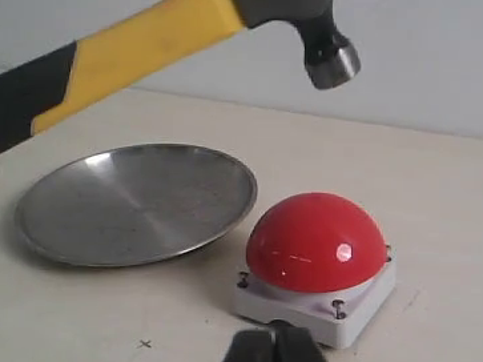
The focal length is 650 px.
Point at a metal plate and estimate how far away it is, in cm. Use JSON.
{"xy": [136, 202], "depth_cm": 58.5}
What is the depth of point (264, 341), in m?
0.110
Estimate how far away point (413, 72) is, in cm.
67.9
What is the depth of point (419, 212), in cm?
55.5
